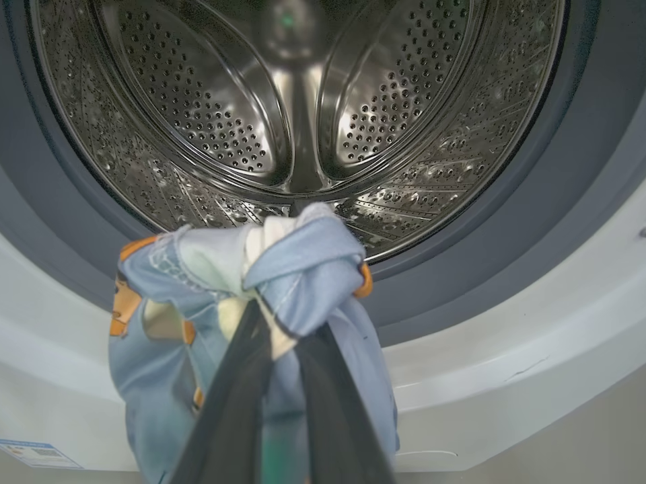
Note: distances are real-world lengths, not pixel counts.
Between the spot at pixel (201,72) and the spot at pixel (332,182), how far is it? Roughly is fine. 239 millimeters
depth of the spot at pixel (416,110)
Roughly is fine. 470 millimeters
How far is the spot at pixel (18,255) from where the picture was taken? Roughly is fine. 149 millimeters
